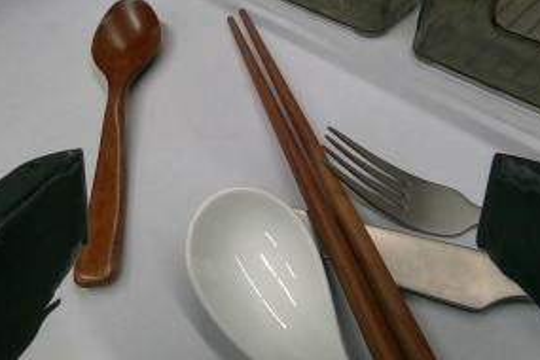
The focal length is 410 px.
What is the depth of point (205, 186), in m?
0.18
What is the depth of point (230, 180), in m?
0.18
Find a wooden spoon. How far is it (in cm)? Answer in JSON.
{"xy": [127, 33], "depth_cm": 23.6}
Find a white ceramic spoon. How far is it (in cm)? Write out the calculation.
Location: (256, 270)
Edge pixels: (198, 295), (321, 264)
Span in the image = √((321 − 198)² + (295 − 264)²) = 127 px
Actual span ≈ 4.1 cm
Depth = focal length × actual span ÷ span in the image = 410 × 4.1 ÷ 127 = 13.2 cm
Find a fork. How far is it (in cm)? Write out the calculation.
Location: (425, 205)
Edge pixels: (332, 158), (469, 227)
Span in the image = √((469 − 332)² + (227 − 158)²) = 153 px
Actual span ≈ 5.7 cm
Depth = focal length × actual span ÷ span in the image = 410 × 5.7 ÷ 153 = 15.3 cm
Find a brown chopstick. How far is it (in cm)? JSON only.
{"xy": [372, 260], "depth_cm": 13.2}
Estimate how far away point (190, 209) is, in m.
0.17
